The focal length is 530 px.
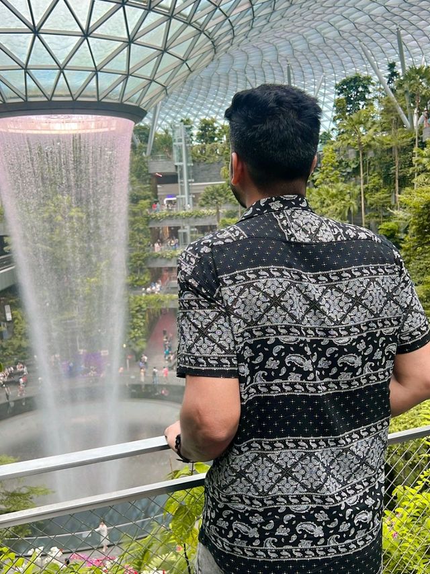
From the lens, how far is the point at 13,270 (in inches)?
1228

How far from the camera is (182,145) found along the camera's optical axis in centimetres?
3941

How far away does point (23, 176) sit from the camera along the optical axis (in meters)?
31.7

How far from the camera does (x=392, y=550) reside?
2816mm

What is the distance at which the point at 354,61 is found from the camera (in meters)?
49.9

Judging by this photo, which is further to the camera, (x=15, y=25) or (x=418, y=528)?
(x=15, y=25)

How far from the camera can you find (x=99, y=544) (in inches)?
90.4

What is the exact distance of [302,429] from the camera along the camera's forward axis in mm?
1386

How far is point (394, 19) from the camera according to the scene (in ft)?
135

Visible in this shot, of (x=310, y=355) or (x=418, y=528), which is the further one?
(x=418, y=528)

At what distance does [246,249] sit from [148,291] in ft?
112

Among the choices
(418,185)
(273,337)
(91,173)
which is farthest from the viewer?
(91,173)

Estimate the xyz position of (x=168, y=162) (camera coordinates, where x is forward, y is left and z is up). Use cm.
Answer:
(3903, 338, 916)

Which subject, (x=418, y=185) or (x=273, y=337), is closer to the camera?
(x=273, y=337)

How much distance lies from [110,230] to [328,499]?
34.1m

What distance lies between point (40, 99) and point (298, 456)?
28451 mm

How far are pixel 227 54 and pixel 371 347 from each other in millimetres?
46942

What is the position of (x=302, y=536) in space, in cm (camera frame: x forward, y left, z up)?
(138, -23, -65)

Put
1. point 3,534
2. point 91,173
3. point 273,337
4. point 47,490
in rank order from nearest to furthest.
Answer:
point 273,337 → point 3,534 → point 47,490 → point 91,173

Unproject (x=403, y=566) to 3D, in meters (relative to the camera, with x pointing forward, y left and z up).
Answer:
(2.88, -1.02, -1.51)

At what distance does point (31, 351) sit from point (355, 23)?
34383 mm

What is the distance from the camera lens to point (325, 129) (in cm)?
4922

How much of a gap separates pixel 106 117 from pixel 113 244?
25.9ft
